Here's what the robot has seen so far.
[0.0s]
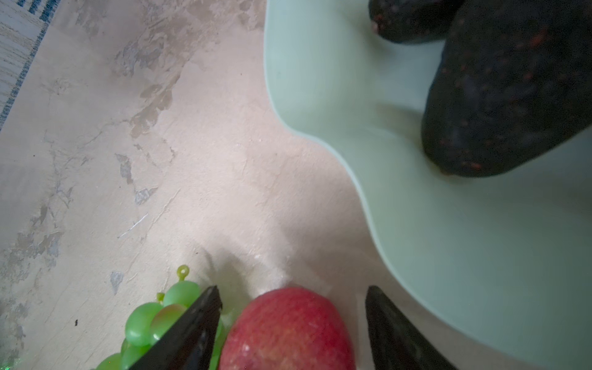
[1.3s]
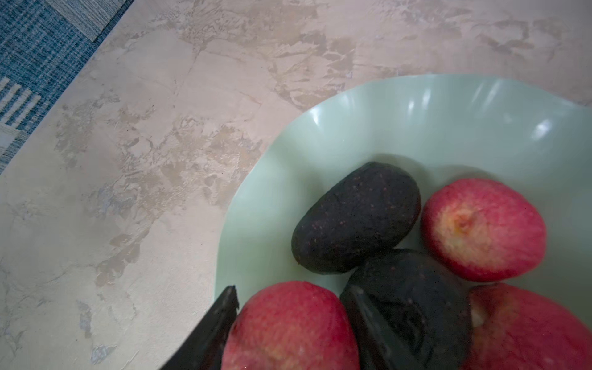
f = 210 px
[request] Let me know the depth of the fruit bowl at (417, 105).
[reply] Approx. 0.131 m.
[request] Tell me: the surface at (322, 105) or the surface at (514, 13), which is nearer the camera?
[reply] The surface at (322, 105).
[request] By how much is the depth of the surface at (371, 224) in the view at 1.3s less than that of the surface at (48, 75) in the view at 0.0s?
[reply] 0.174 m.
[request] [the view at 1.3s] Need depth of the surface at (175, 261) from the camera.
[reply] Approx. 0.205 m.
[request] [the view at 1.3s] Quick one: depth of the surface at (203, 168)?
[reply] Approx. 0.234 m.
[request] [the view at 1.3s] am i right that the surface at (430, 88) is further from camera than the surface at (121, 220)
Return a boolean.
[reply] False
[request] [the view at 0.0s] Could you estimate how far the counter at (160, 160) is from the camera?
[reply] Approx. 0.185 m.
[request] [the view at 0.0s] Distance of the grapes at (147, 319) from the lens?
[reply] Approx. 0.108 m.
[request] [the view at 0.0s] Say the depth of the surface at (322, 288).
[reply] Approx. 0.119 m.
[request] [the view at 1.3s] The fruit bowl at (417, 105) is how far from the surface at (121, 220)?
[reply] Approx. 0.310 m.
